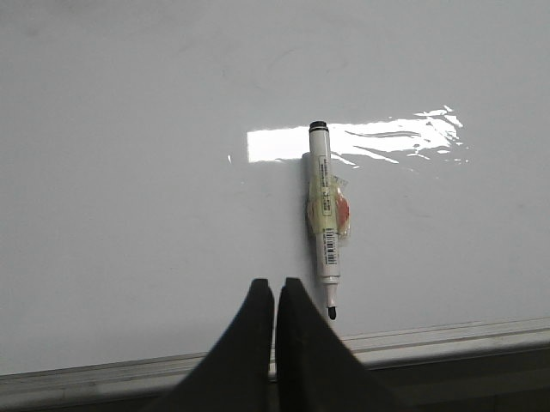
will need to grip the marker at (x=323, y=219), how wide is it
Reply in plain English.
=> In reality, the marker at (x=323, y=219) is 18 millimeters wide.
what is distance of the marker at (x=323, y=219) to the camera
Reply in plain English.
=> From the viewpoint of this photo, the marker at (x=323, y=219) is 285 millimeters away.
Estimate the actual length of the marker at (x=323, y=219). Reply in plain English.
=> The longest visible dimension of the marker at (x=323, y=219) is 134 millimeters.
